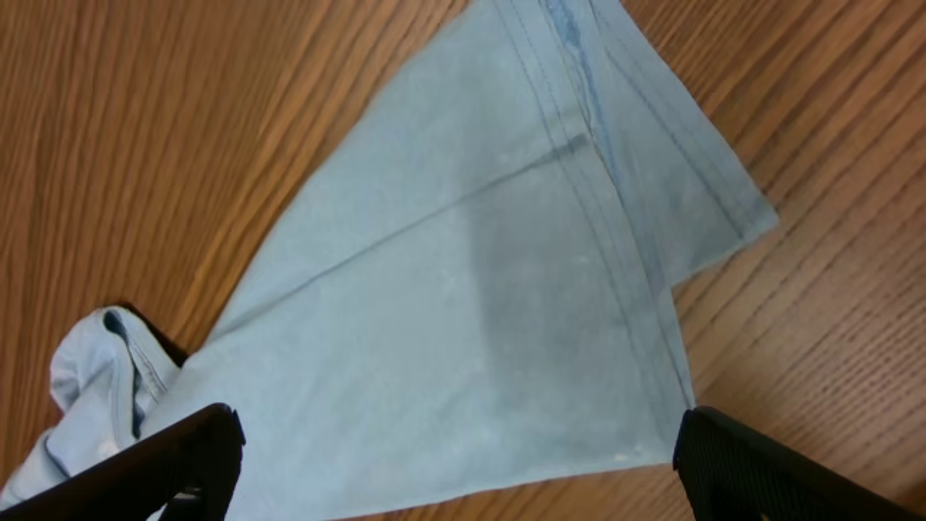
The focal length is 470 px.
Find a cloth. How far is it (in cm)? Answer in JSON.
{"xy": [442, 353], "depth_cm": 24.5}
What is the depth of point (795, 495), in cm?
6.4
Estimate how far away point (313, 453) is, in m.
0.284
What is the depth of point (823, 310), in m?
0.200
